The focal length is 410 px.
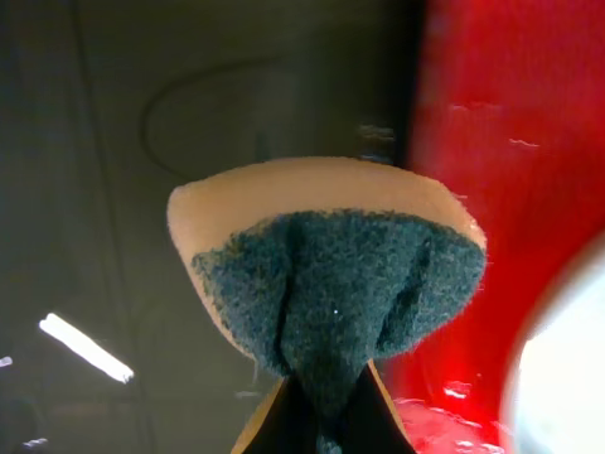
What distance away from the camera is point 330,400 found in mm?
69

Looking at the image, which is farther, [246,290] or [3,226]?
[3,226]

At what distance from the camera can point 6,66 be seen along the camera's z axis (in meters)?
0.139

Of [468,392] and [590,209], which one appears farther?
[468,392]

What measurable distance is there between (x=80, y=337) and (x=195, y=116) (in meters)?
0.108

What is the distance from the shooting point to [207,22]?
128 millimetres

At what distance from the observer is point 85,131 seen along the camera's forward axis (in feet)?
0.475

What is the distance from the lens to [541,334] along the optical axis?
162mm

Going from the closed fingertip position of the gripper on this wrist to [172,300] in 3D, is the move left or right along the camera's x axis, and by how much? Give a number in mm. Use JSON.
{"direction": "left", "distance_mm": 58}

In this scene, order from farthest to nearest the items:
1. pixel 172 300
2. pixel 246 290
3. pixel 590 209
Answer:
pixel 172 300, pixel 590 209, pixel 246 290

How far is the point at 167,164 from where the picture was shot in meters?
0.146

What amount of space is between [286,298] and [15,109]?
0.125 m

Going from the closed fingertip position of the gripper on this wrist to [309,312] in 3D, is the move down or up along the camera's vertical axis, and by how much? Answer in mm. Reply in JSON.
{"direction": "up", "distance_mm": 18}

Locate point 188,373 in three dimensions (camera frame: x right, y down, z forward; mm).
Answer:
(-49, 64, 181)

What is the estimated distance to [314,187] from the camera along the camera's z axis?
0.261 feet

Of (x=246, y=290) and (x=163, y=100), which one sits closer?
(x=246, y=290)

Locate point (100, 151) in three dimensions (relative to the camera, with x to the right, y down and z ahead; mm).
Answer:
(-70, -26, 147)

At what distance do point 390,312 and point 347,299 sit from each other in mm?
13

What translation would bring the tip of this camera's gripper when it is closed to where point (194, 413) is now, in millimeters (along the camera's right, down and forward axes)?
(-55, 50, 94)

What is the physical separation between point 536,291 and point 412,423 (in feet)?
0.269

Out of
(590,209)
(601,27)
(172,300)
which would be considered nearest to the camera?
(601,27)

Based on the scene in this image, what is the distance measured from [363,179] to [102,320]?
140 millimetres

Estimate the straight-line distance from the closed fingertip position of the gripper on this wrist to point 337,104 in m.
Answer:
0.084

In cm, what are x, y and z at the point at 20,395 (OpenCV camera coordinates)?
(-12.6, 7.5, 19.2)

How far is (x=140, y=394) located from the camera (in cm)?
18.7

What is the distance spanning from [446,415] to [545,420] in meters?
0.046

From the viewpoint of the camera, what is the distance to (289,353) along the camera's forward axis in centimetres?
7.9
